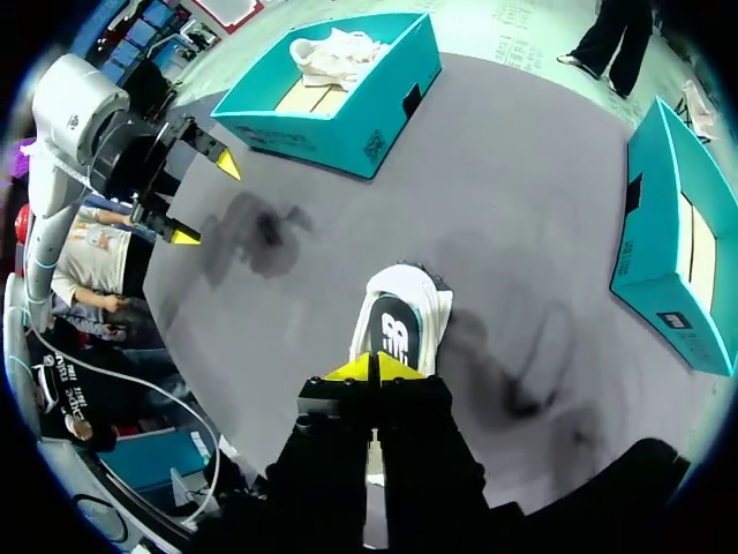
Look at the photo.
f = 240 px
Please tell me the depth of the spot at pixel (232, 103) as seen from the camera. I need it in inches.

15.1

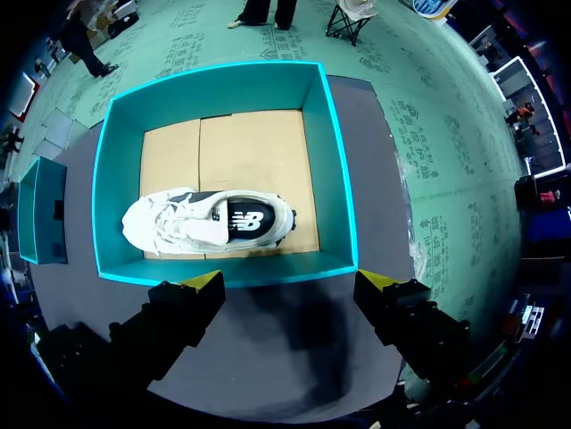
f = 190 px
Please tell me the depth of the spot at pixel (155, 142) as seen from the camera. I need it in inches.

12.3

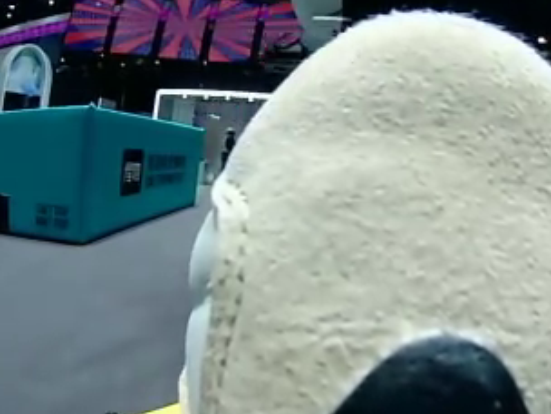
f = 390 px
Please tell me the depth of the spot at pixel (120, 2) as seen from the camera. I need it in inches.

195.2

